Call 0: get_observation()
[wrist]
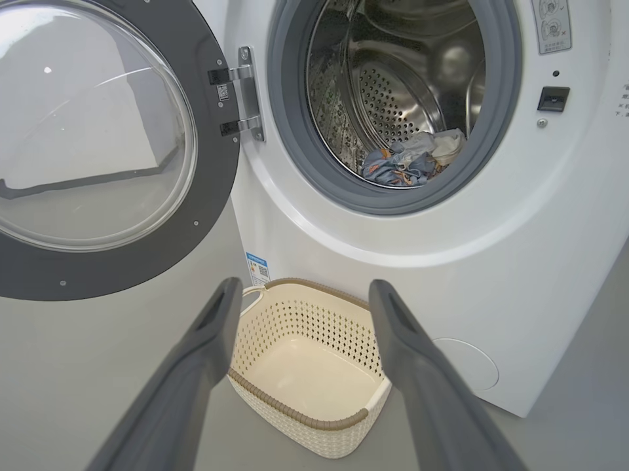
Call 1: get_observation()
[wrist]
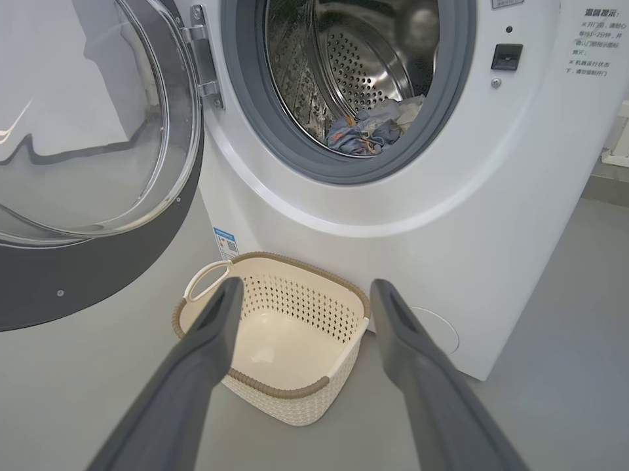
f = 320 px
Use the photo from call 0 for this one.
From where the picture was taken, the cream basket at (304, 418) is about 37 centimeters away.
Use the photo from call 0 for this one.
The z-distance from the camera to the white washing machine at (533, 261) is 36 centimeters.
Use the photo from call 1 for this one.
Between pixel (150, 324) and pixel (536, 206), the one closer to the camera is pixel (536, 206).
